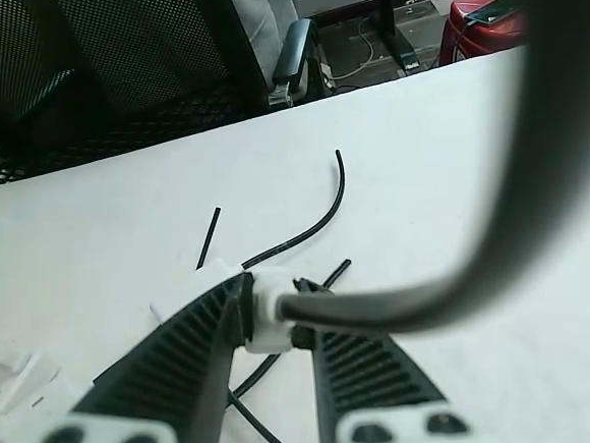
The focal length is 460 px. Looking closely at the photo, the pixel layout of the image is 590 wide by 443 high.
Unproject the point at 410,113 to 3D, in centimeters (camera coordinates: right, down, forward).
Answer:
(8.9, -8.3, 35.2)

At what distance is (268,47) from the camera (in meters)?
0.599

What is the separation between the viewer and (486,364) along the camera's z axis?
220mm

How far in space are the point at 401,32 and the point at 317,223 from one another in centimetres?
144.2

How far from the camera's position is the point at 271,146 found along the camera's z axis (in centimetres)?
36.2

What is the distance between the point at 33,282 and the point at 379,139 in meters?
0.266

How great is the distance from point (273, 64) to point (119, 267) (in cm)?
38.7

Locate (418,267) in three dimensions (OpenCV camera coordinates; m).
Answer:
(0.070, 0.026, 0.262)

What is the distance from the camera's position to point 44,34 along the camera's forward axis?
20.51 inches

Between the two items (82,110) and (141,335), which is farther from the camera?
(82,110)

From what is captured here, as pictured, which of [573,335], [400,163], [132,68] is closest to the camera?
[573,335]

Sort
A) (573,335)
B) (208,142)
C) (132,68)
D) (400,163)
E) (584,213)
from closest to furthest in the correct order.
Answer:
(573,335) → (584,213) → (400,163) → (208,142) → (132,68)

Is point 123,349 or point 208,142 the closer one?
point 123,349

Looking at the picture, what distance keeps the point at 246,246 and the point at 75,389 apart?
0.404 feet

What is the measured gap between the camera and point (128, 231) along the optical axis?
1.092ft

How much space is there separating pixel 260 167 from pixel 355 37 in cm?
141.0

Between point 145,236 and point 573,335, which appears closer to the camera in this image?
point 573,335

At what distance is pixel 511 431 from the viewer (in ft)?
0.655

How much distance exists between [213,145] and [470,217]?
0.211m

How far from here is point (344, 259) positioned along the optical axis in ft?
0.906

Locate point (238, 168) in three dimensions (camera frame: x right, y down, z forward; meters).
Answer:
(-0.044, -0.041, 0.352)

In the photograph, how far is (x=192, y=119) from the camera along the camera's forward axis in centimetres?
56.6

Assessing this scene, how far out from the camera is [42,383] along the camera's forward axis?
0.826 feet
